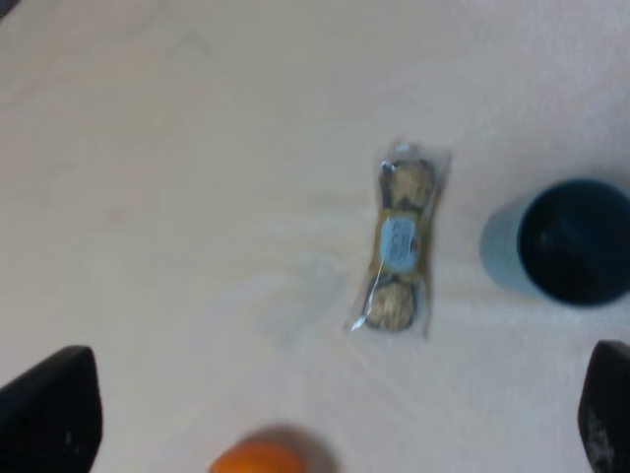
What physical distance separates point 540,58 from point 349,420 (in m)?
0.289

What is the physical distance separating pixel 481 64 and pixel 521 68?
0.091ft

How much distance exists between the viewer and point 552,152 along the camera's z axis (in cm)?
42.7

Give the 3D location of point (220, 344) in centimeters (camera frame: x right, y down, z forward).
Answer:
(-6.6, 7.9, 42.5)

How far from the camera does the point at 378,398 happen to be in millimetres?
421

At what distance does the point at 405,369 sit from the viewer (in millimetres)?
421

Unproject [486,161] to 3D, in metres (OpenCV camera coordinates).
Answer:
(0.123, -0.051, 0.427)

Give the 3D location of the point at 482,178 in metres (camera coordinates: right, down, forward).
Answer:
(0.120, -0.039, 0.427)

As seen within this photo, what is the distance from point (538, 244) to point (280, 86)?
0.705 feet

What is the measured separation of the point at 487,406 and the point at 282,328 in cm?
15.3

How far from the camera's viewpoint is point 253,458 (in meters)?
0.383

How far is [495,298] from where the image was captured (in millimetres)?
422

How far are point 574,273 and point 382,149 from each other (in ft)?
0.509

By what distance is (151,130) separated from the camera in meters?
0.435

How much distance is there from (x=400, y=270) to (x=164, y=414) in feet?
0.633

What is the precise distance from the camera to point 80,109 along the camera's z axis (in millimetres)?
437

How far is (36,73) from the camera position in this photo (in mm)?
440

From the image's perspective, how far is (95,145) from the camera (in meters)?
0.435
